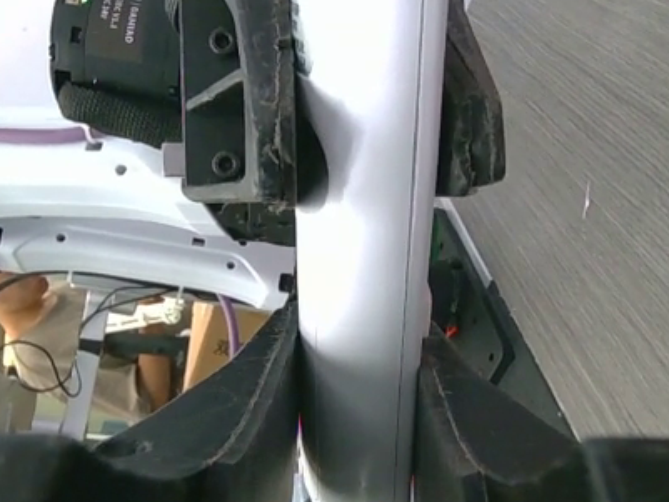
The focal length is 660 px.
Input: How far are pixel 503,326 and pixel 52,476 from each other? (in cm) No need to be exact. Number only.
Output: 44
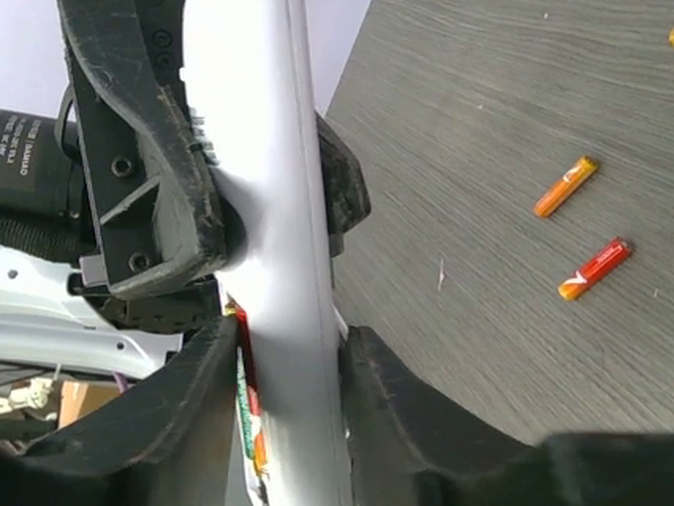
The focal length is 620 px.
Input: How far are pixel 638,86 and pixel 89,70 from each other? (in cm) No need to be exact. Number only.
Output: 29
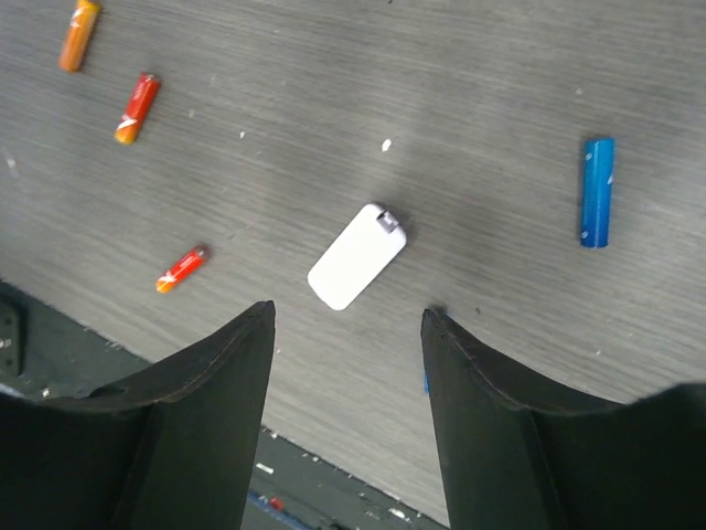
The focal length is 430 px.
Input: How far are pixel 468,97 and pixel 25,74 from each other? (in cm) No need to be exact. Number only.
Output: 28
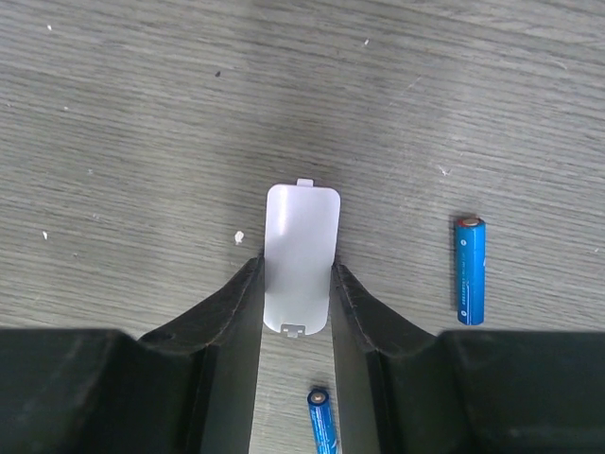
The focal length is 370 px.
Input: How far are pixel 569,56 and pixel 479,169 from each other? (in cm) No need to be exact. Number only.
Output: 4
